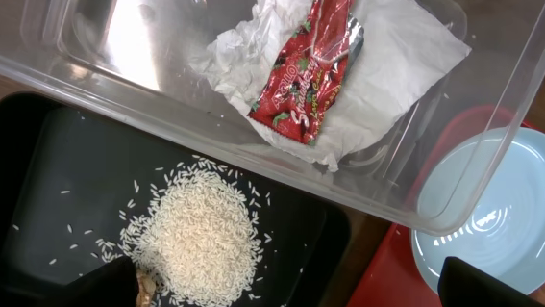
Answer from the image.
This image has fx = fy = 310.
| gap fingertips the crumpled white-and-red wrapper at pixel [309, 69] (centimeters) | 17.6 |
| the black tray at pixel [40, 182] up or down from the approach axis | down |
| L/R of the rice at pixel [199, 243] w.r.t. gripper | left |
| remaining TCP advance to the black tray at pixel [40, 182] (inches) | 5.8 |
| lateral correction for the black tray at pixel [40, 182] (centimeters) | 20.3 left |
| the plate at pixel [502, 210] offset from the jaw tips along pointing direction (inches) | 7.7 |
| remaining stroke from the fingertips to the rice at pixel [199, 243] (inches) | 5.8 |
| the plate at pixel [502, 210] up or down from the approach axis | down |
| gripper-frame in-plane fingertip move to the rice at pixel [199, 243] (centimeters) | 8.1 left; 11.4 down |
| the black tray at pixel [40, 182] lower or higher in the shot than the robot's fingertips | higher |
